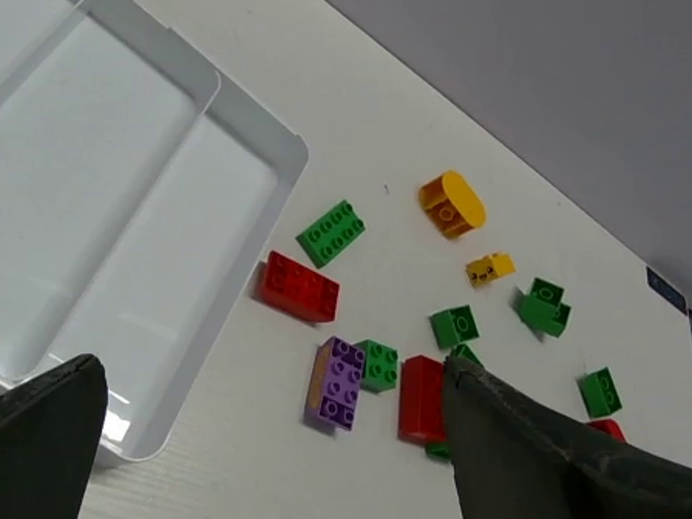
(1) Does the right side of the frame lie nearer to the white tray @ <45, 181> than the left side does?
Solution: no
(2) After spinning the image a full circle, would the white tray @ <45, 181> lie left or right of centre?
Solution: left
